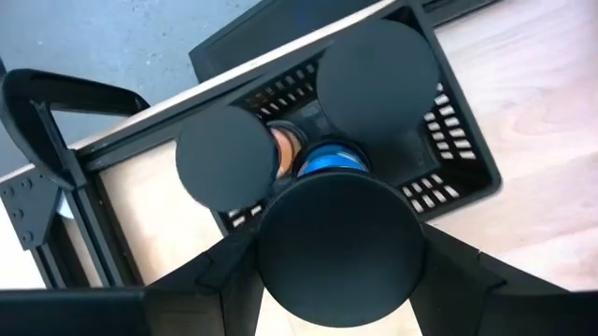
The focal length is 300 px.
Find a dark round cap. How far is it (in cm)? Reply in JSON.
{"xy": [341, 236], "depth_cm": 8.3}
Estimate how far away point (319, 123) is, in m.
0.218
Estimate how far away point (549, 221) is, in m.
0.201
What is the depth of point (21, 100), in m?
0.216
